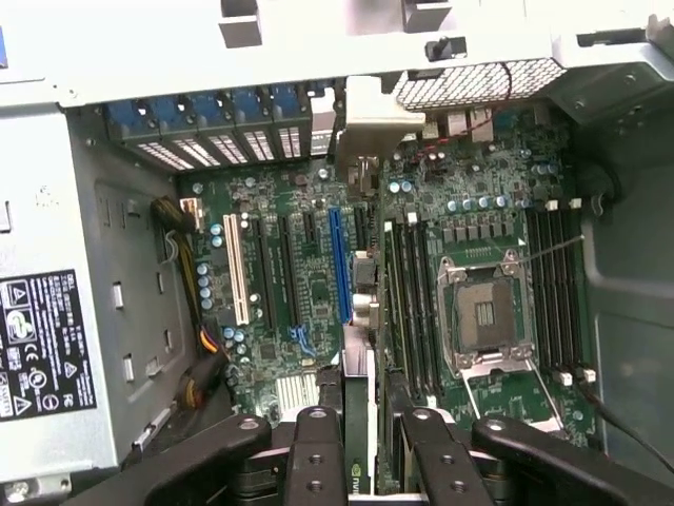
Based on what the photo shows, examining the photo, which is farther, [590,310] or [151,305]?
[590,310]

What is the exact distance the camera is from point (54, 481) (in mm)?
187

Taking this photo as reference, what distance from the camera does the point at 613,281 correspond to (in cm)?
32.3

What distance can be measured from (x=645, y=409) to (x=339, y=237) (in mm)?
260

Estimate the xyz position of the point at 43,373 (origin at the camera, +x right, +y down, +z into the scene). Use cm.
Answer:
(-13.2, 5.2, 18.5)

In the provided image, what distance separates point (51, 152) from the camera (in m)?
0.183

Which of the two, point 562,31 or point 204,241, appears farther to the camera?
point 204,241

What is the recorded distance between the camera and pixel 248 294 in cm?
32.4

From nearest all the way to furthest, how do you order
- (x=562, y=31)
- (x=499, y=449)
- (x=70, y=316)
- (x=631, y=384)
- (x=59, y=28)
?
(x=499, y=449)
(x=70, y=316)
(x=562, y=31)
(x=631, y=384)
(x=59, y=28)

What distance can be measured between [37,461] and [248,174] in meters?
0.224

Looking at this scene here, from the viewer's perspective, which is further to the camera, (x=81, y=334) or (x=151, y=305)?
(x=151, y=305)

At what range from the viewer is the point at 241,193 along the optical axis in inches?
12.97

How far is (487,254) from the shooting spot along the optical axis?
344 mm

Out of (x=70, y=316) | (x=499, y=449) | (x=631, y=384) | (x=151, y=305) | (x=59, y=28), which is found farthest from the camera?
(x=59, y=28)

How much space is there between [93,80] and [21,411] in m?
0.151

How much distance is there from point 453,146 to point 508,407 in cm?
22.4

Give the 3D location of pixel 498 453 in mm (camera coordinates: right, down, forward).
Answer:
(37, 45, 94)

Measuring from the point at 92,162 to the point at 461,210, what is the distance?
10.33 inches

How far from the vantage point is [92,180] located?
0.199 m

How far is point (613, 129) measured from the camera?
0.295 metres

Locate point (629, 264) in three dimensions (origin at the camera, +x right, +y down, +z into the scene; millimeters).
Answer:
(218, 4, 305)

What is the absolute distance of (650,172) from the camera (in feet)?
0.907

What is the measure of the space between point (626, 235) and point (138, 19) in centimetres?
42.0
